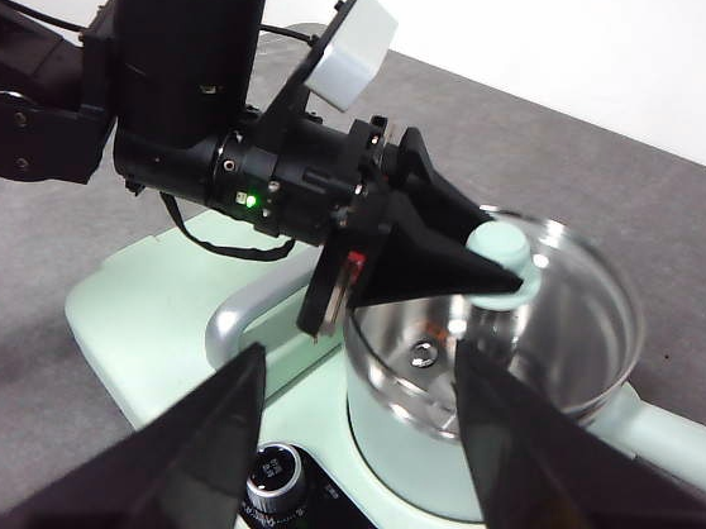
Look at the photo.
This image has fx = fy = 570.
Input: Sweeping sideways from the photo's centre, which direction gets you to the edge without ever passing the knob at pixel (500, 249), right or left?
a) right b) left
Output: b
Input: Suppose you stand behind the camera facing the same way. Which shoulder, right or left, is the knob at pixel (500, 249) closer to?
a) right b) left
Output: a
